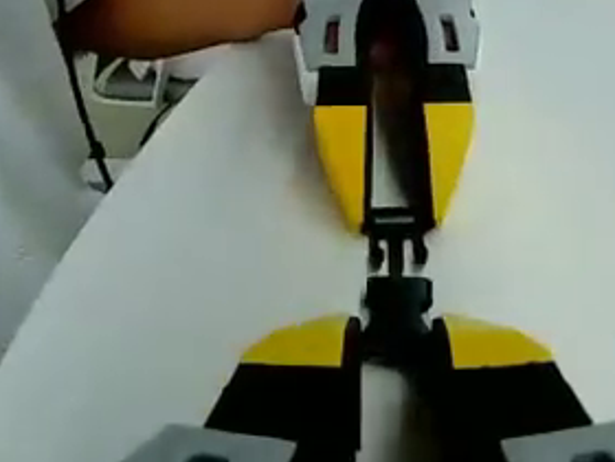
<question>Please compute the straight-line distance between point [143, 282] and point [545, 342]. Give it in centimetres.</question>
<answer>Just about 13.8 centimetres.</answer>
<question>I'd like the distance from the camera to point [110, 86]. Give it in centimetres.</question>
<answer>The camera is 110.9 centimetres from point [110, 86].</answer>
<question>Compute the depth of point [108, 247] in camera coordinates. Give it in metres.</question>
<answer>About 0.183 metres from the camera.</answer>
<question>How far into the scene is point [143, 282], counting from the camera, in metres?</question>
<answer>That's 0.167 metres.</answer>
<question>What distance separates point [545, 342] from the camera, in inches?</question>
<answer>That's 4.9 inches.</answer>
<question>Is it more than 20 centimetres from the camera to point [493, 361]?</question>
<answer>No.</answer>
